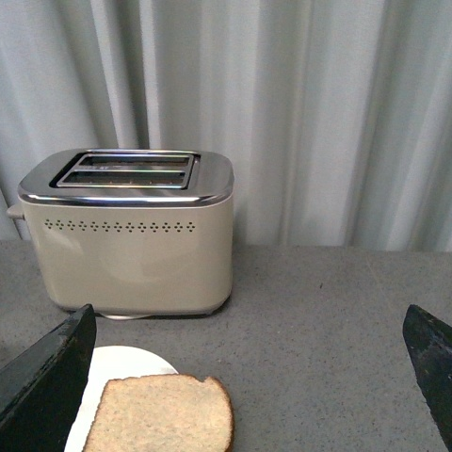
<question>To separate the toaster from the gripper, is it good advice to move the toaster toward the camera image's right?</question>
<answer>No</answer>
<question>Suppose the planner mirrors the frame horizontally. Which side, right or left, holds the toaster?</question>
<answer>Right</answer>
